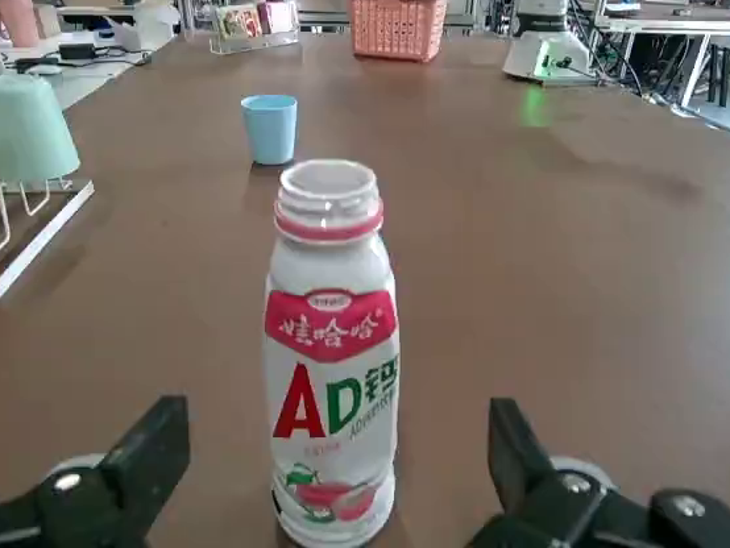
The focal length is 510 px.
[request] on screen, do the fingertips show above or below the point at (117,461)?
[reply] Above.
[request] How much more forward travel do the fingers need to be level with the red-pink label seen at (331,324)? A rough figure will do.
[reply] Approx. 0.04 metres.
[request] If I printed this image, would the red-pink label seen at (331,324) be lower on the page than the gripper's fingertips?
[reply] No.
